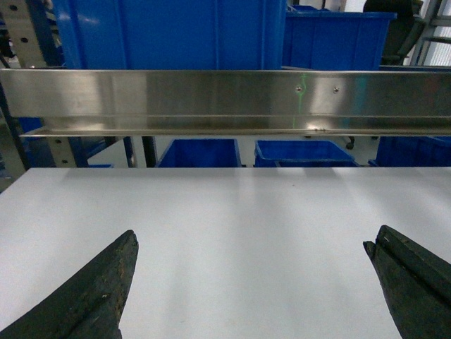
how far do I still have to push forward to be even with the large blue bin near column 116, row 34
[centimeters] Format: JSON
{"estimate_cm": 36.1}
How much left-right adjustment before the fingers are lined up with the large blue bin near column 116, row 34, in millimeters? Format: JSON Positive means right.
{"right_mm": -166}
